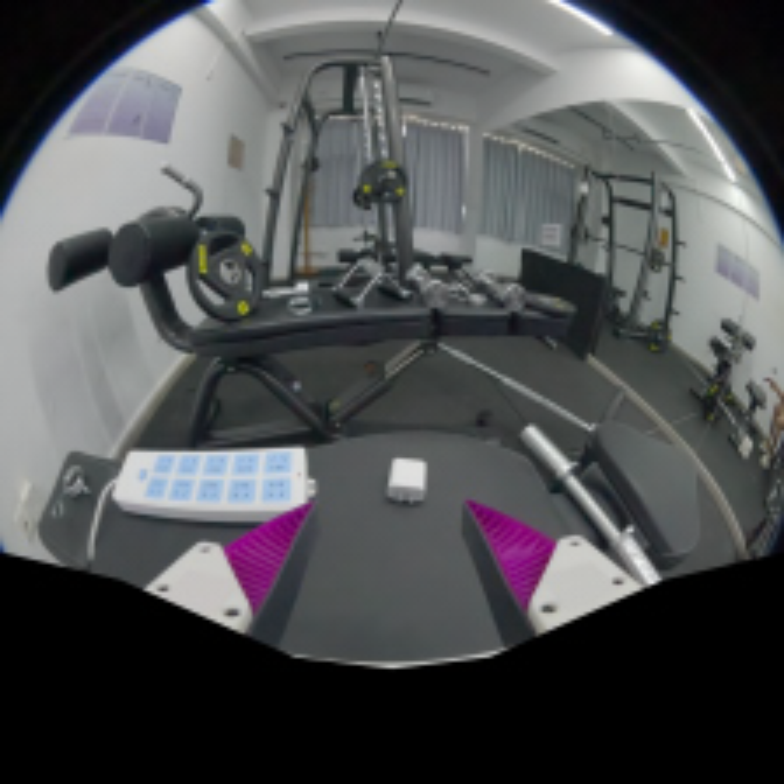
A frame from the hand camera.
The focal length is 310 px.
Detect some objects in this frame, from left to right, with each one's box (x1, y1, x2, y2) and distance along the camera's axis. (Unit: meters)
1. black weight bench: [49, 214, 574, 448]; 0.829 m
2. white power strip: [112, 448, 315, 522]; 0.296 m
3. black weight plate: [189, 231, 262, 322]; 0.660 m
4. gray curtain: [312, 119, 466, 234]; 3.486 m
5. white power adapter: [388, 458, 427, 504]; 0.352 m
6. silver dumbbell: [406, 266, 452, 308]; 0.784 m
7. silver dumbbell: [472, 273, 525, 312]; 0.819 m
8. gray curtain: [483, 140, 578, 256]; 3.842 m
9. chrome metal bar: [522, 427, 662, 588]; 0.453 m

